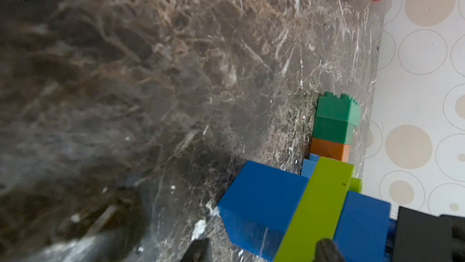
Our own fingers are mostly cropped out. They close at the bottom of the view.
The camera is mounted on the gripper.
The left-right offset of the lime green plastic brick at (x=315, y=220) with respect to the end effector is 0.024 metres right.
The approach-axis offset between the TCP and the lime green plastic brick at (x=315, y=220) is 0.019 metres.
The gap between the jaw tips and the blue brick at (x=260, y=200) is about 0.036 metres.
